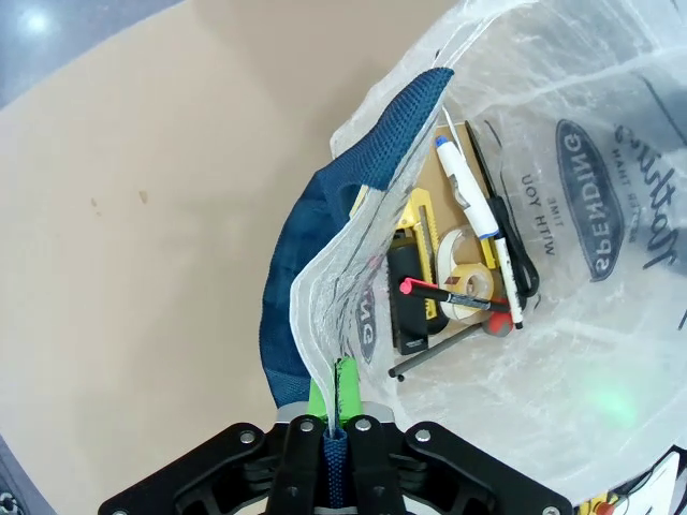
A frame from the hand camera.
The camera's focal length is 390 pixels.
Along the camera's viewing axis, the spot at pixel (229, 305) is 37 centimeters out.
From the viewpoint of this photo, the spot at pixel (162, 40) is 32 centimeters away.
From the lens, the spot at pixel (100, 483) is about 36 centimeters away.
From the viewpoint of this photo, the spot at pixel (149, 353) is 36 centimeters away.
